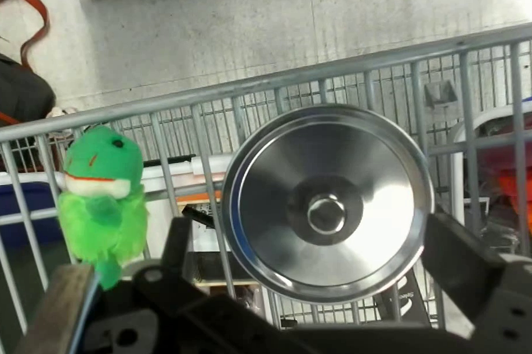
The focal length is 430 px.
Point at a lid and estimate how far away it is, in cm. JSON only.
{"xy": [328, 185], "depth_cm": 21.5}
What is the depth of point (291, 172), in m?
0.217
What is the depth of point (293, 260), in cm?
21.6
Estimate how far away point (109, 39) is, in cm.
92.2
